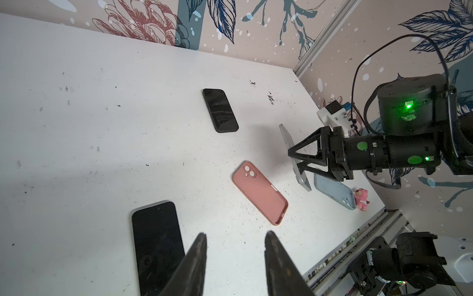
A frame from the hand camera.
Input: Quick one: depth of the small pink toy located at column 360, row 193 in inches? A rough figure will do. Answer in a sentence.
Output: That's 21 inches.
Input: What would the phone case located at column 250, row 181 measure tip to tip in inches? A rough figure will do. Tell me briefly.
Output: Around 6 inches long.
